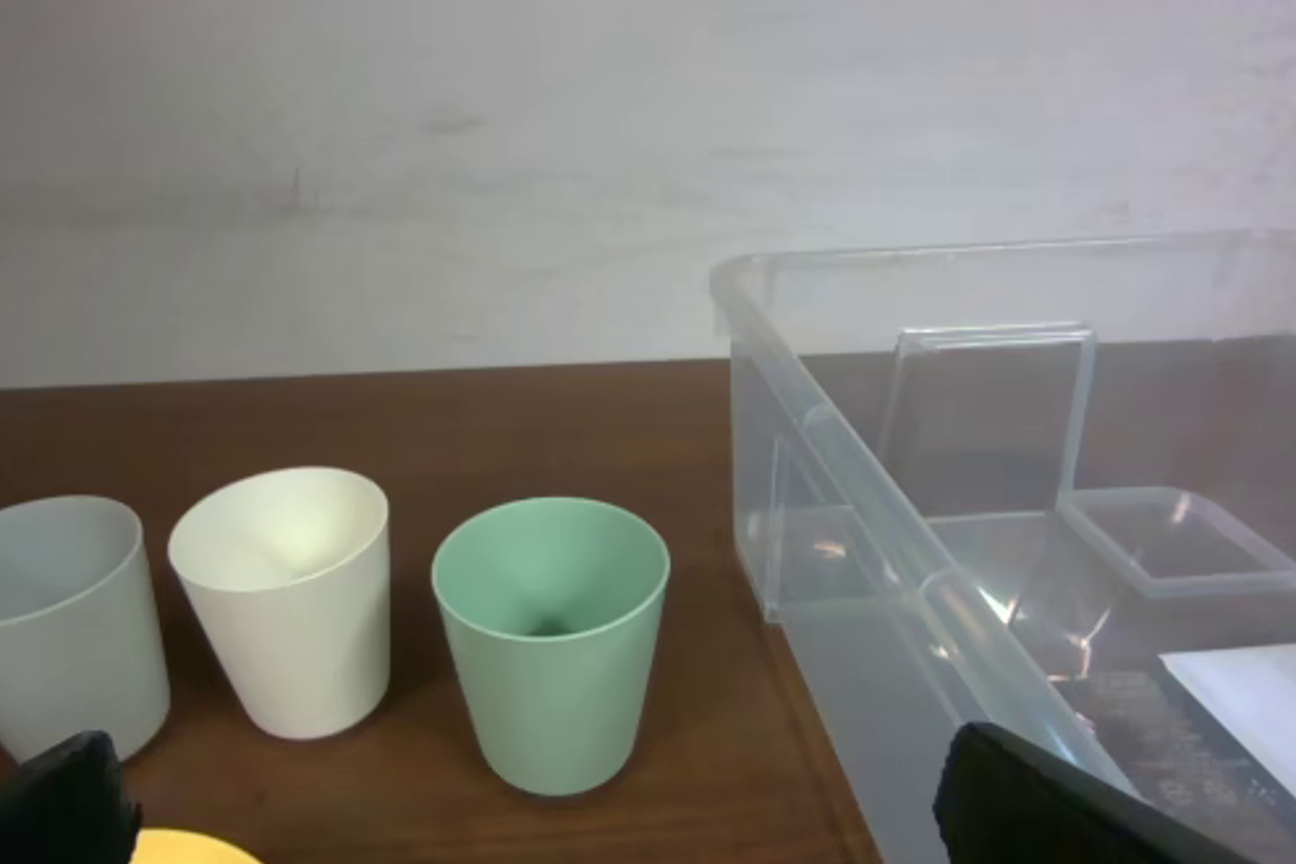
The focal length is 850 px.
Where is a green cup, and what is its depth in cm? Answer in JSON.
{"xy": [551, 566], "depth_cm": 32.0}
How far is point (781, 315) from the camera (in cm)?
38.5
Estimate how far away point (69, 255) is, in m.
0.590
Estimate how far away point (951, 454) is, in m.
0.412
